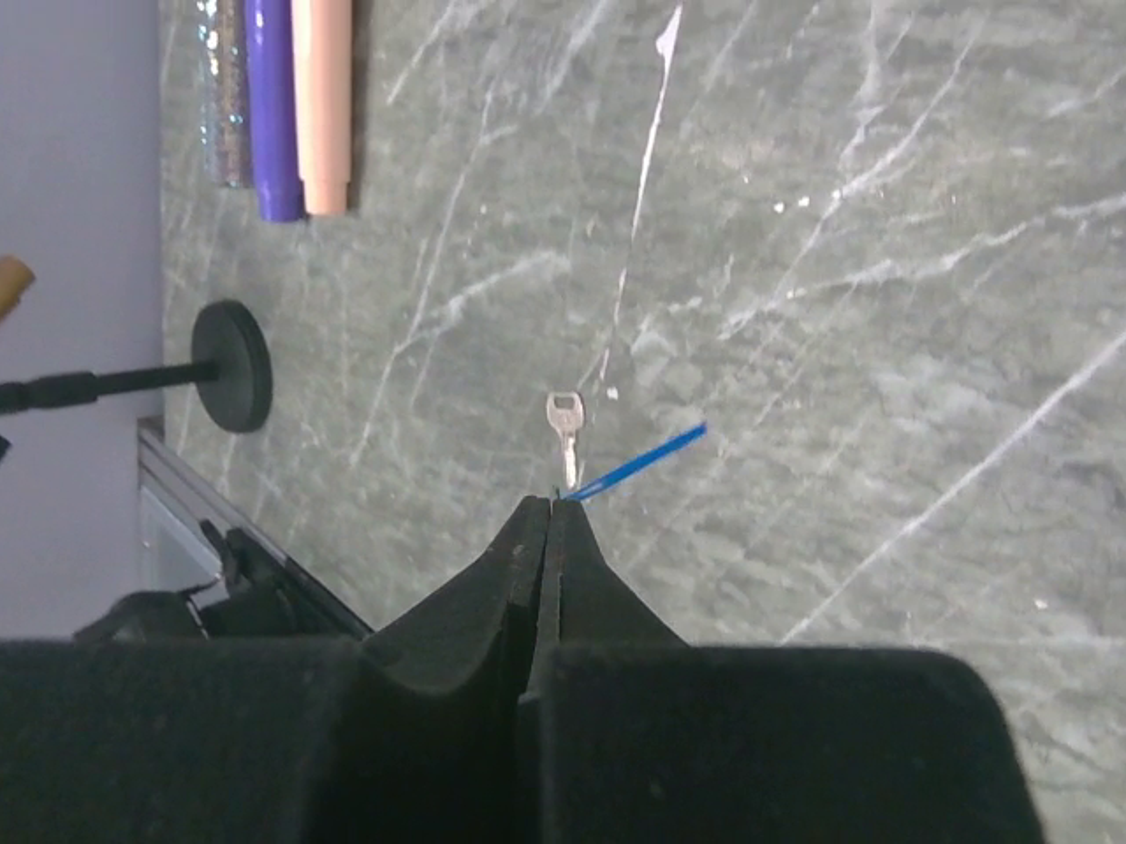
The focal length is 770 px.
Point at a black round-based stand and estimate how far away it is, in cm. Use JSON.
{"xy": [227, 343], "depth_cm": 60.5}
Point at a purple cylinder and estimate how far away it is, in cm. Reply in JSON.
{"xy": [273, 113], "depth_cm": 48.3}
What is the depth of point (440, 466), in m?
0.481
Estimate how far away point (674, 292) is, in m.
0.351
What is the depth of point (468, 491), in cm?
46.8
